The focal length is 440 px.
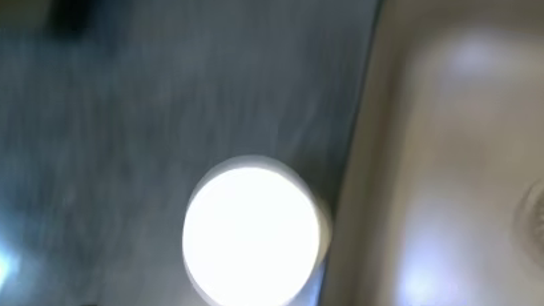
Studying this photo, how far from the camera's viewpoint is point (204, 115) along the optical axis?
0.337m

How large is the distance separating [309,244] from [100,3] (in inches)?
11.16

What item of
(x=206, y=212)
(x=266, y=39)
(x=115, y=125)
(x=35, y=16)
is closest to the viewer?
(x=206, y=212)

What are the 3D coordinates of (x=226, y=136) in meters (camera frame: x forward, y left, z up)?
(0.330, 0.032, 0.012)

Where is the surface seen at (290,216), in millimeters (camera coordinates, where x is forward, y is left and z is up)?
(211, -9, -31)

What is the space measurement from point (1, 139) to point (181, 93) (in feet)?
0.566

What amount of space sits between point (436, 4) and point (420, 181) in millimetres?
123

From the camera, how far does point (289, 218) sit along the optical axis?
8.31 inches

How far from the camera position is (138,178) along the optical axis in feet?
1.147

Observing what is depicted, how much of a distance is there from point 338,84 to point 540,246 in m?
0.171

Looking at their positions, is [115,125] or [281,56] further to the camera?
[115,125]

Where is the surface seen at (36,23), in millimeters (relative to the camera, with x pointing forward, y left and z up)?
(395, 195, 107)

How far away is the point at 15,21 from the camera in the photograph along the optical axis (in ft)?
1.324

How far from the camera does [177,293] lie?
32.9 cm

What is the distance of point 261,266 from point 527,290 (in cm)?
17.7

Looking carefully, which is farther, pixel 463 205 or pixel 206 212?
pixel 463 205

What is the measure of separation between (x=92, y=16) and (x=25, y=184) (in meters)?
0.149

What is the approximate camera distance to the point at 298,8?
322 mm

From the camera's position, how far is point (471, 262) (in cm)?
27.1

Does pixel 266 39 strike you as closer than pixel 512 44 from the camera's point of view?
No

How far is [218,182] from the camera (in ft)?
0.734

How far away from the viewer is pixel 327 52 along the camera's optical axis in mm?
311

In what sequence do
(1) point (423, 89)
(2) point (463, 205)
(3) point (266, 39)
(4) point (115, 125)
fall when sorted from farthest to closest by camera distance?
(4) point (115, 125)
(3) point (266, 39)
(1) point (423, 89)
(2) point (463, 205)
